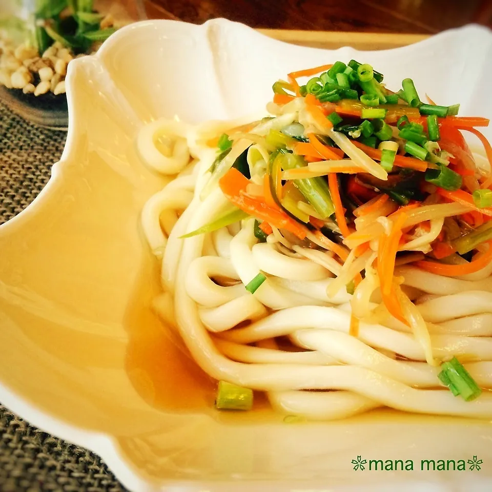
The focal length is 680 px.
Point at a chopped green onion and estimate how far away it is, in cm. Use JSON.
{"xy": [218, 223], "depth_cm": 23.0}
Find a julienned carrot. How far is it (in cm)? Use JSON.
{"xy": [255, 204], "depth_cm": 21.7}
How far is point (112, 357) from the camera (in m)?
0.205
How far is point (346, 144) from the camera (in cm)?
20.8
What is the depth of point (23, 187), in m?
0.271
